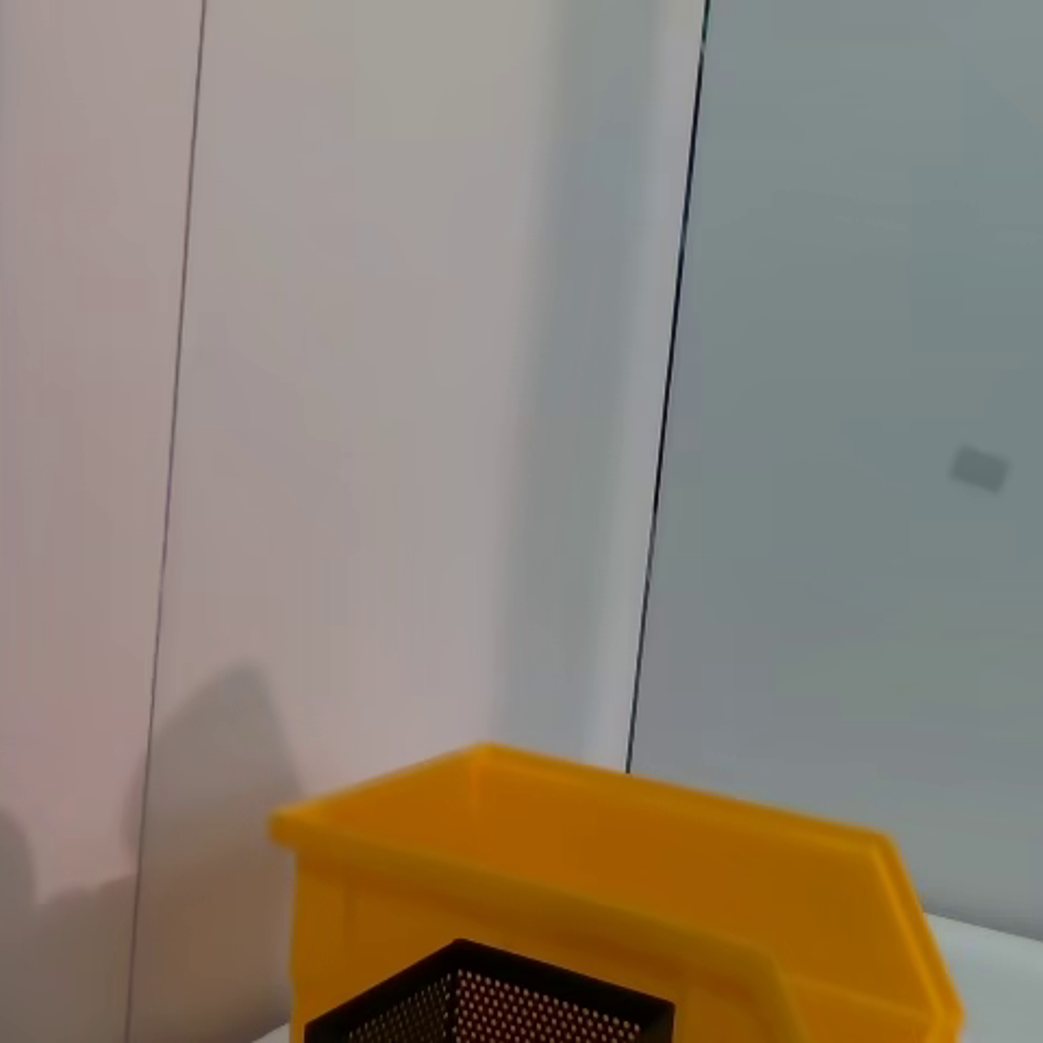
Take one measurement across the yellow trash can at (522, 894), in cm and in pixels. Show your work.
Real size: about 22.3 cm
Opposite edges: (294, 894), (915, 894)
Size in the image = 915 - 294 = 621 px
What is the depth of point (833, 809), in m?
0.80
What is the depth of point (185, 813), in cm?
51.8
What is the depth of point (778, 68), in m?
0.80
